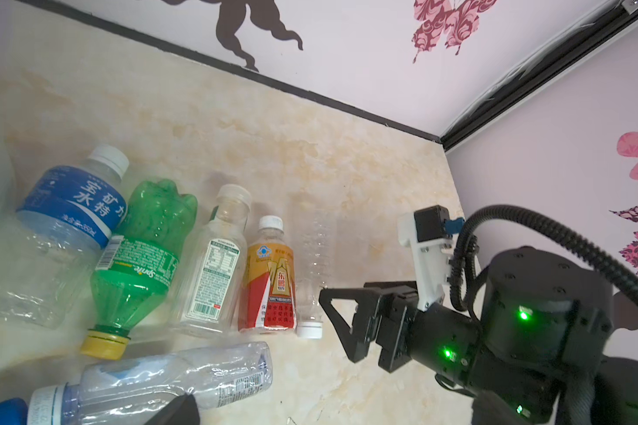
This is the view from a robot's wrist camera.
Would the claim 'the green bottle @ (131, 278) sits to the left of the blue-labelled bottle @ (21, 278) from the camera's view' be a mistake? yes
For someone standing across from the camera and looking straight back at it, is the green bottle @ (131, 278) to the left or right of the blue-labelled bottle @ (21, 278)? left
